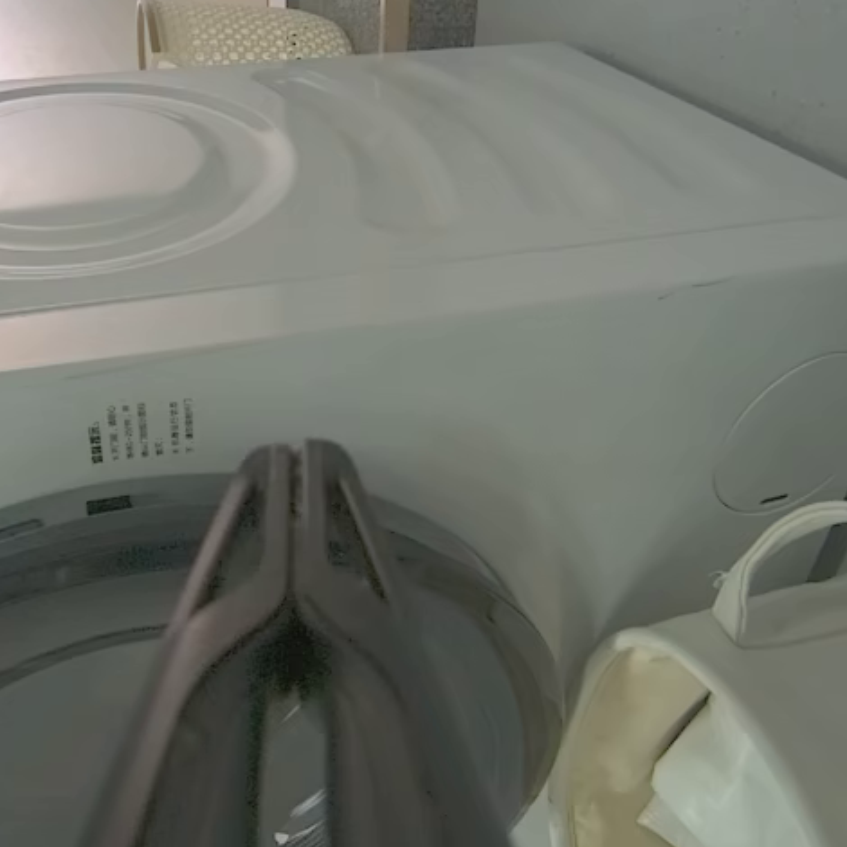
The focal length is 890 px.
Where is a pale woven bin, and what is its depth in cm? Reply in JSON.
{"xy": [186, 31], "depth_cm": 101.7}
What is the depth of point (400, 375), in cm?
42.2
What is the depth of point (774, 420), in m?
0.501
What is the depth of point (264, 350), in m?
0.396
